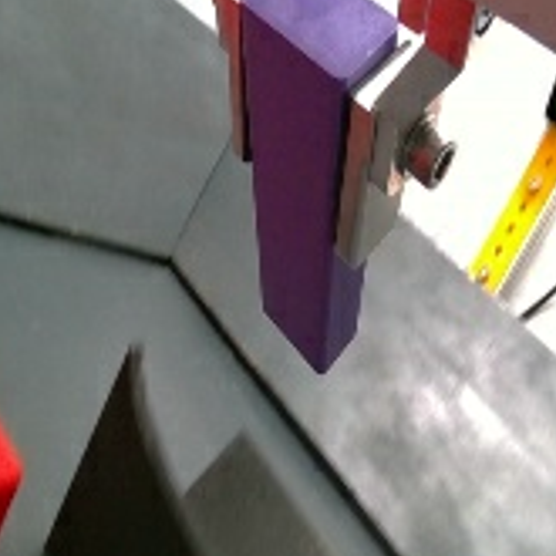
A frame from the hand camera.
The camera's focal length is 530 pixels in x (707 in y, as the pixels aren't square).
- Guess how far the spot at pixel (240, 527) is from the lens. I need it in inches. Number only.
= 10.2
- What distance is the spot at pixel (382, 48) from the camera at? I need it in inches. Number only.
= 4.4
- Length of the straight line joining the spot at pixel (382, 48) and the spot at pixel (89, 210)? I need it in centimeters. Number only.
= 35.6
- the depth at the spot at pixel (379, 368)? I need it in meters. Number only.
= 0.430
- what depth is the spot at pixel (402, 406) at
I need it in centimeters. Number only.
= 41.2
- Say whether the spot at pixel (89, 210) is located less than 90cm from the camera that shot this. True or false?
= true
